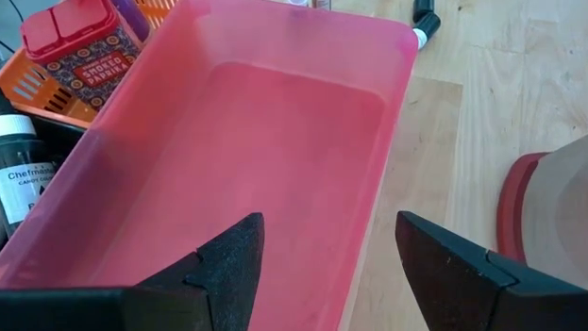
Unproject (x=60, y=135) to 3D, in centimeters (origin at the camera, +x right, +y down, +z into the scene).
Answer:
(-16.9, -2.2, 22.2)

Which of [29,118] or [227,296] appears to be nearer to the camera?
[227,296]

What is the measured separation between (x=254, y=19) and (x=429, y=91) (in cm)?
15.8

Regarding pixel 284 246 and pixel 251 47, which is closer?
pixel 284 246

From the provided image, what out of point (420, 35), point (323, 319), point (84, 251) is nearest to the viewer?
point (323, 319)

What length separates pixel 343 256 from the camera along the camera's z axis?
211mm

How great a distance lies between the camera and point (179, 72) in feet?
0.848

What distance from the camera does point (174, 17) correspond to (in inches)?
9.44

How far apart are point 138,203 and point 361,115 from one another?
0.194 meters

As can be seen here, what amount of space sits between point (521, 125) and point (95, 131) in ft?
1.026

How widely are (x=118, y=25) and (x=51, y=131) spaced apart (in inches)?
3.58

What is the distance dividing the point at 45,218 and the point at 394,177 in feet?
0.762

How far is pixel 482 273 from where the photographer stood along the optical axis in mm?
62

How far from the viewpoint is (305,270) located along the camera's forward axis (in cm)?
21.1

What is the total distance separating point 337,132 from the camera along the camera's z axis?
9.90 inches

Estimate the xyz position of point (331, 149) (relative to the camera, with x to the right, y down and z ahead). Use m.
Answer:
(0.031, -0.013, 0.246)

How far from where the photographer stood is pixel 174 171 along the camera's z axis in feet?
0.831

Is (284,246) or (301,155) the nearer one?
(284,246)

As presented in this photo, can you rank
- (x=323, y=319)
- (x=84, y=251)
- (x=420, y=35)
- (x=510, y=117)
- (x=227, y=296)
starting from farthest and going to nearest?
(x=420, y=35) > (x=510, y=117) > (x=84, y=251) > (x=323, y=319) > (x=227, y=296)

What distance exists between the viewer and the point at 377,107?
256 mm

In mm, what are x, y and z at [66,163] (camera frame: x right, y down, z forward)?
(-141, -1, 190)

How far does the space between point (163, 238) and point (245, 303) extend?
0.171 meters

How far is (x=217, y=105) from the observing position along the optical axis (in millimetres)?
276
